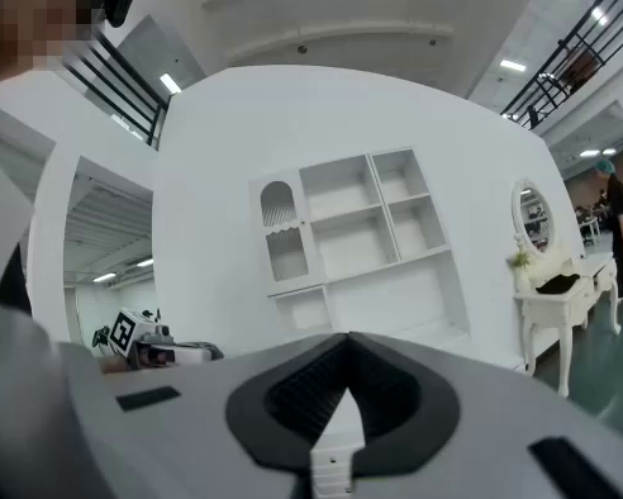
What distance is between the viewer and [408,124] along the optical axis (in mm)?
1177

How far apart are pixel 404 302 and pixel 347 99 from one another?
160.9cm

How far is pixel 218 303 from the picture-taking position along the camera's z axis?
1263mm

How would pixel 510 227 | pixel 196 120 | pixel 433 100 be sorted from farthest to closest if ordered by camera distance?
pixel 196 120 → pixel 433 100 → pixel 510 227

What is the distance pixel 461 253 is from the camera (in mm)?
1019

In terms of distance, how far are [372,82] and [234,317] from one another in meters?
2.167

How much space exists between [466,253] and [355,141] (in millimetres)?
1120

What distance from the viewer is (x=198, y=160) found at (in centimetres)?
143.6

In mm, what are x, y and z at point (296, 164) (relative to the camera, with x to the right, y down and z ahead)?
(-115, -596, 1275)

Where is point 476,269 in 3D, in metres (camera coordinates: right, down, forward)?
(1.095, 0.148, 0.987)

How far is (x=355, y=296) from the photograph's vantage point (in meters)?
1.125

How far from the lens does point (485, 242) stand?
3.247 ft

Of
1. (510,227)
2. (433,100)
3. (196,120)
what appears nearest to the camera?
(510,227)

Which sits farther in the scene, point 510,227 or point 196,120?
point 196,120

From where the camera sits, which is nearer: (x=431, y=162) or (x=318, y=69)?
(x=431, y=162)

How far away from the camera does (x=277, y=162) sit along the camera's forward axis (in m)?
1.301

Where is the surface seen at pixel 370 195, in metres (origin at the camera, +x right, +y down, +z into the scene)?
(0.352, -0.329, 1.090)

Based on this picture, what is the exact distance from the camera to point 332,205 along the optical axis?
3.951ft

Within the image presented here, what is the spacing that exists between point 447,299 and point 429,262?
257 mm

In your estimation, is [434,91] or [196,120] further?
[196,120]

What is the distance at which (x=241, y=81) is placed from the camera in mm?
1508

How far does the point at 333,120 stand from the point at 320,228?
2.881 feet

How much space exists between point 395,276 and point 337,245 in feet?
1.362
